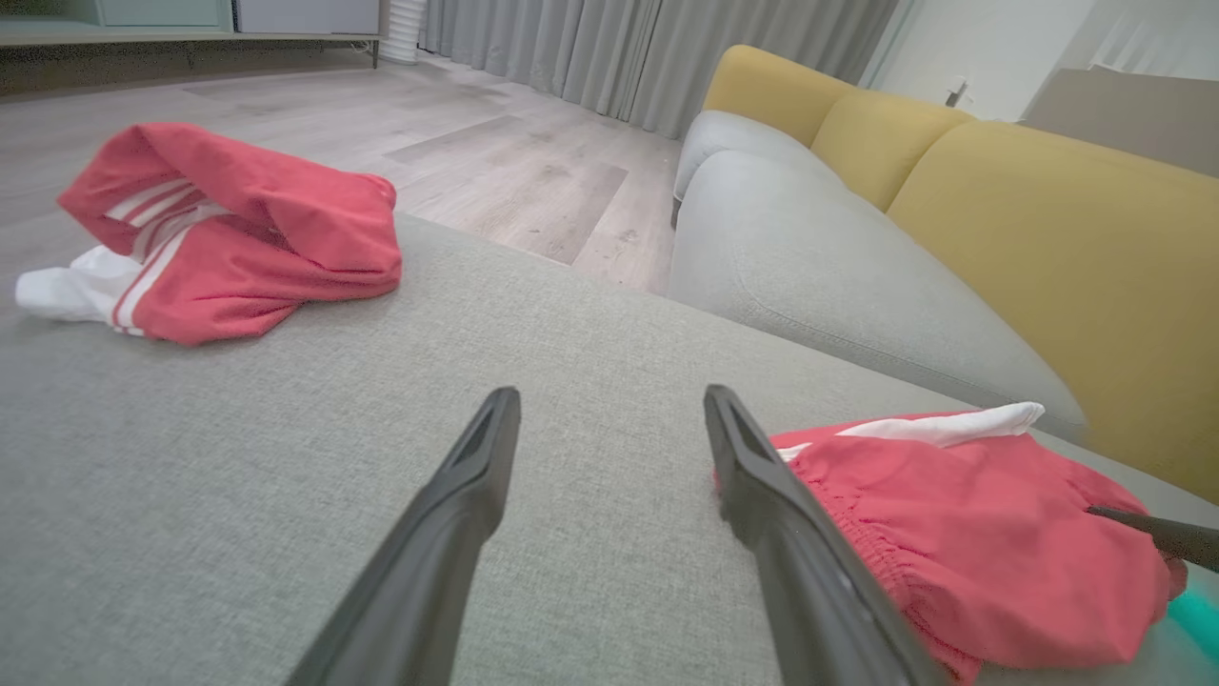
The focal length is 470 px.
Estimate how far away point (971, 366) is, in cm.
58.5
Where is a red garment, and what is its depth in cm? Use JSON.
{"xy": [255, 230], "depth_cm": 25.6}
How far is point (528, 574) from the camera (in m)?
0.177
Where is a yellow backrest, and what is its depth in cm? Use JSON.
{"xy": [1072, 227], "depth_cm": 79.5}
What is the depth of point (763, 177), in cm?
110.0
